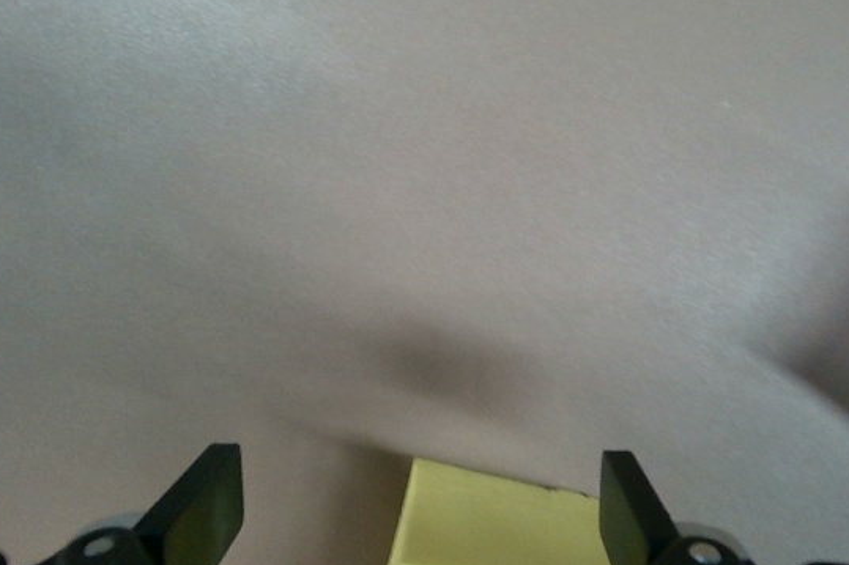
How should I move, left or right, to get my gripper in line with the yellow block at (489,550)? Right, that's it.
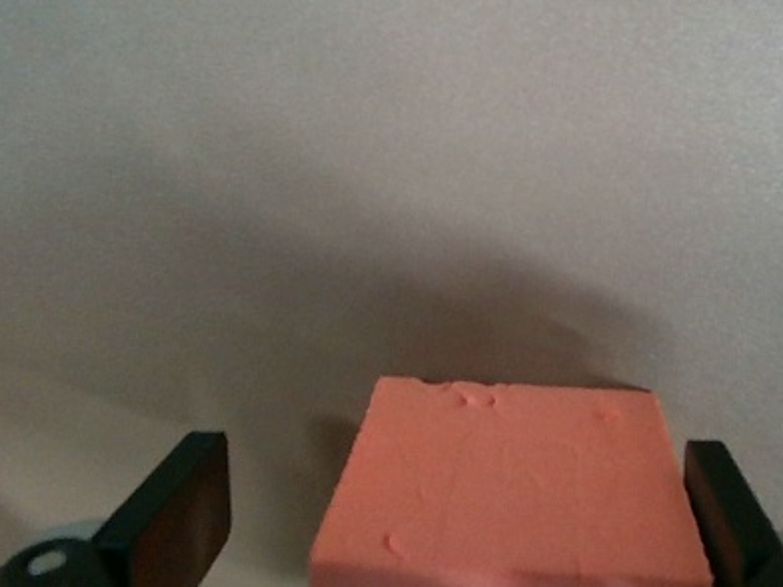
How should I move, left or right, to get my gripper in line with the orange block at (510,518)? Right, that's it.
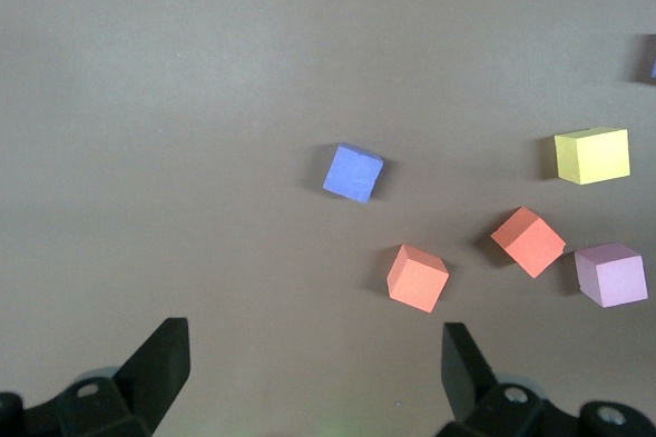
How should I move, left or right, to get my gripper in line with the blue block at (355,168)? Right, that's it.
